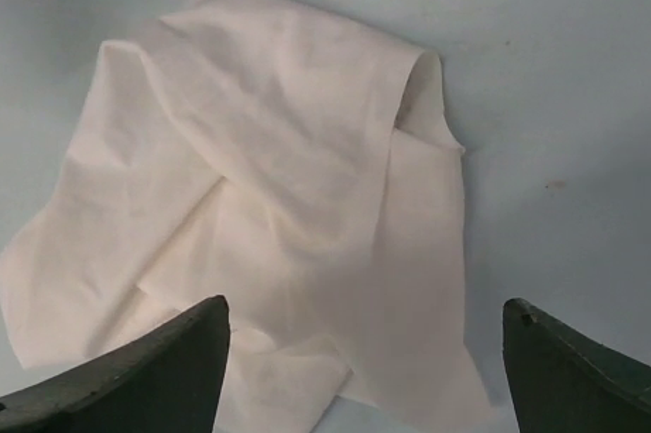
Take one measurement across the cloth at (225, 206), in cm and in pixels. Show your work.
True span ~ 16.2 cm
Opposite edges: (68, 150), (462, 291)
Span in the image = sqrt((462 - 68)**2 + (291 - 150)**2) = 418 px
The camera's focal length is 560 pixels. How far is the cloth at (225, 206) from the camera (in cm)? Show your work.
Depth = focal length * true span / span in the image = 560 * 16.2 / 418 = 21.7 cm
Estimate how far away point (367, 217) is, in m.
0.190
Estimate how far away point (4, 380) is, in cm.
23.7
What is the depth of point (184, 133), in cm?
20.3
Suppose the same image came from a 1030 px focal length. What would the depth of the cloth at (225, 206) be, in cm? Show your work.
Depth = focal length * true span / span in the image = 1030 * 16.2 / 418 = 39.9 cm
